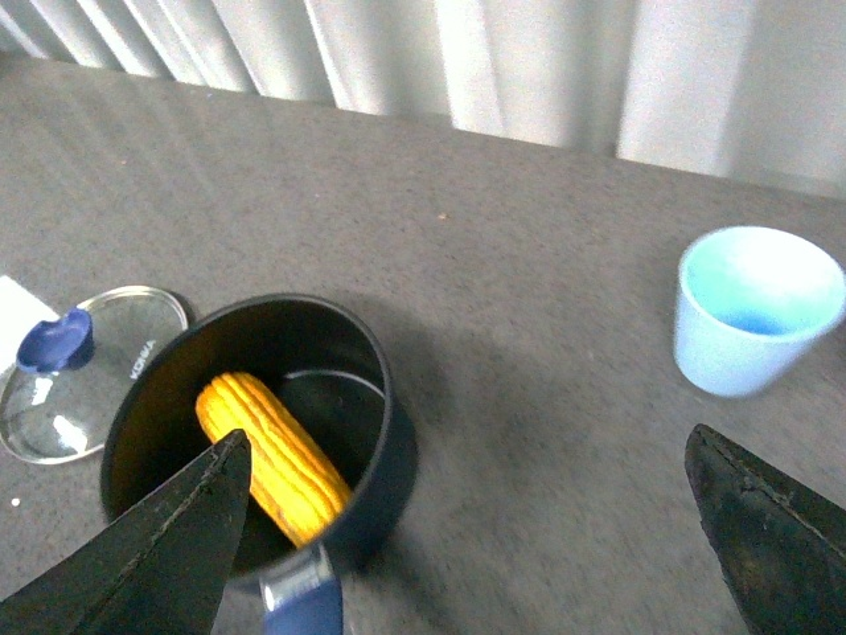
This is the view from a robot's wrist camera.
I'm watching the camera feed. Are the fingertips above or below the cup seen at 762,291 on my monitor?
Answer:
Below.
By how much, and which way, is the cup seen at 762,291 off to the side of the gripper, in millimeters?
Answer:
Right by 189 mm.
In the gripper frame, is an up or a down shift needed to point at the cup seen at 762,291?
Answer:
Down.
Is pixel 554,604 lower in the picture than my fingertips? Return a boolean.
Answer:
True.
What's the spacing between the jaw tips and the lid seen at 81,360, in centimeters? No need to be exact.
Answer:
Around 42 cm.
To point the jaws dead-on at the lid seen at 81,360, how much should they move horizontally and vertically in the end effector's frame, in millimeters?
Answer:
Left by 279 mm, down by 161 mm.
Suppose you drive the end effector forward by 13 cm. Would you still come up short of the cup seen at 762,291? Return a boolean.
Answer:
True
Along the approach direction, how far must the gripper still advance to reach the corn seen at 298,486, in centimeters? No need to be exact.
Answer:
Around 14 cm.
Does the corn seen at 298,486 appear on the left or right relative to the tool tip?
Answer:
Left.
